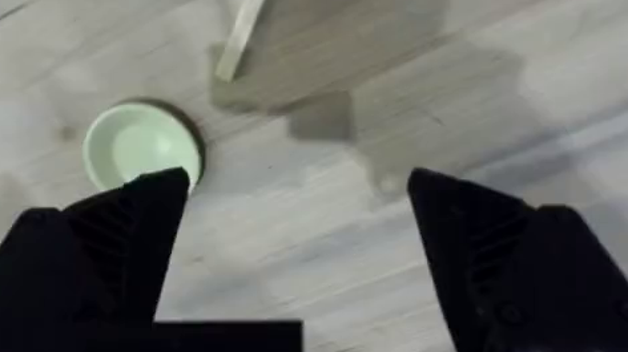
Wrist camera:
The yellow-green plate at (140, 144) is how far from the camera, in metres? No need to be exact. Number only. 0.33
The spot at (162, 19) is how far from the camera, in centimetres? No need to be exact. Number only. 30
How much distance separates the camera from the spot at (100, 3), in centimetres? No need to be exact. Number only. 29
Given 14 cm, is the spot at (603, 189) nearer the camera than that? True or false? False
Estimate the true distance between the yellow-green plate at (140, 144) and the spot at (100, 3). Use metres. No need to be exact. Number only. 0.09
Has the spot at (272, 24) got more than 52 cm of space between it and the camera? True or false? False
